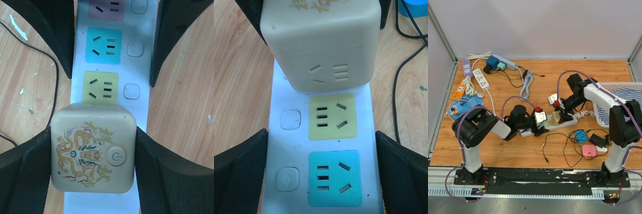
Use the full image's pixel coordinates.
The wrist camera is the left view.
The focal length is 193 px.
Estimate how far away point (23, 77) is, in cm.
21.8
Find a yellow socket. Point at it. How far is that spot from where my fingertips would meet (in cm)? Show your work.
Where the fingertips would meet: pixel (94, 131), depth ≈ 14.9 cm
Yellow socket: pixel (101, 87), depth ≈ 18.8 cm
Forward = object depth − fingertip depth = 18.8 − 14.9 = 3.9 cm
Right of the fingertips ≈ 0.6 cm
Down from the fingertips ≈ -3.8 cm
Straight-line distance = √(forward² + right² + down²) = √(3.9² + 0.6² + (-3.8)²) = 5.5 cm
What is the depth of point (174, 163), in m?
0.080
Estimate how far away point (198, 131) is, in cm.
22.2
